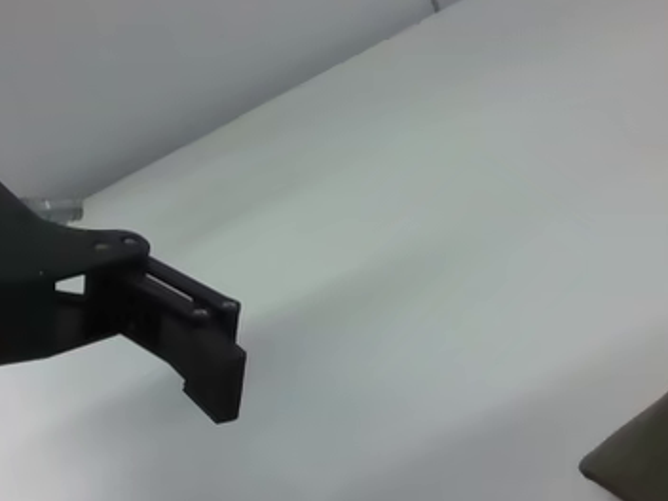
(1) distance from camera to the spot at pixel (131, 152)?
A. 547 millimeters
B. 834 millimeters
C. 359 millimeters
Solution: B. 834 millimeters
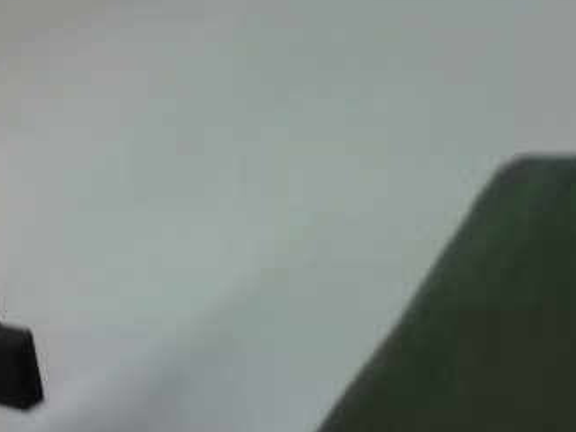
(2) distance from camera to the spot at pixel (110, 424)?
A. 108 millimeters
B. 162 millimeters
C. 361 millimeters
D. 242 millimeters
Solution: C. 361 millimeters
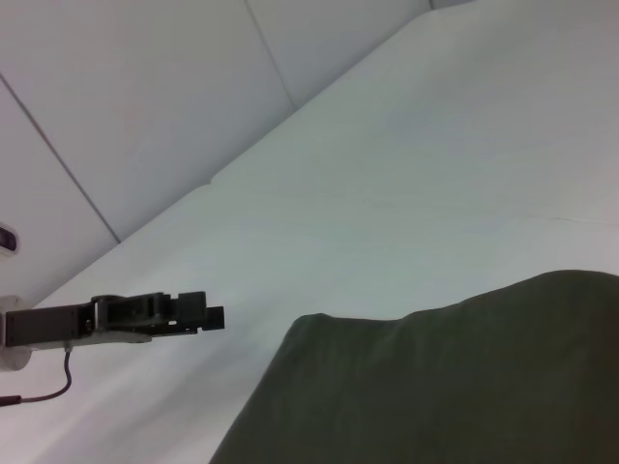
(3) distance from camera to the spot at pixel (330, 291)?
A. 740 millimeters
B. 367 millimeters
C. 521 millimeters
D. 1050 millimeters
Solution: C. 521 millimeters
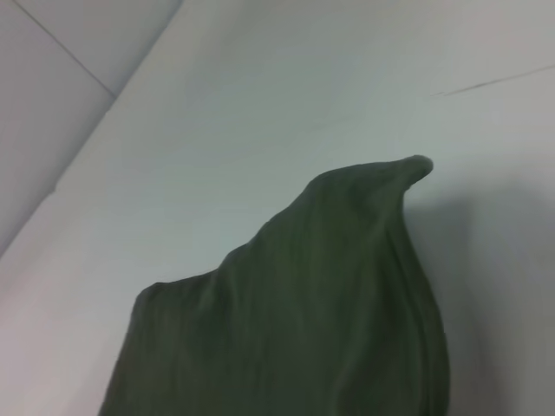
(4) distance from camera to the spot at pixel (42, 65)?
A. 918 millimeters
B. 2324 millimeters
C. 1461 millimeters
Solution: A. 918 millimeters
